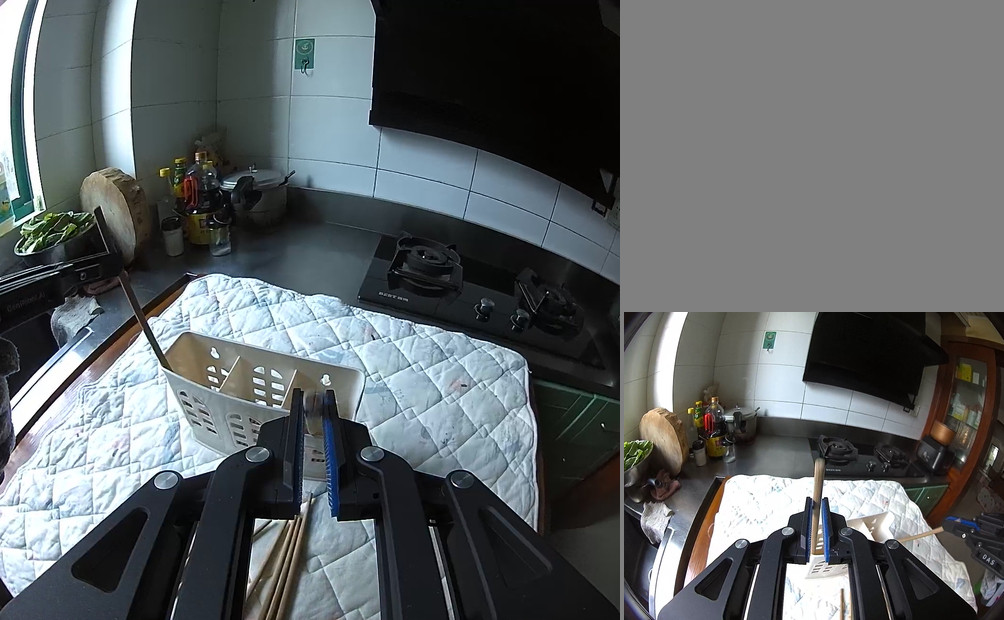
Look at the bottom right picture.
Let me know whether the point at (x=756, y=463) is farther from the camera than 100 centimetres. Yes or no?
No
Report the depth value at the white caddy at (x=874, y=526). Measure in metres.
Roughly 0.293 metres
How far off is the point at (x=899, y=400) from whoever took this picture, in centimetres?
Roughly 92.0 centimetres
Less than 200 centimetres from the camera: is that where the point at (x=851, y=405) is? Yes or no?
Yes
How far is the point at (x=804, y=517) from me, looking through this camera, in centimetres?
Roughly 9.3 centimetres
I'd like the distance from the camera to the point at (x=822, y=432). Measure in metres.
Roughly 1.036 metres
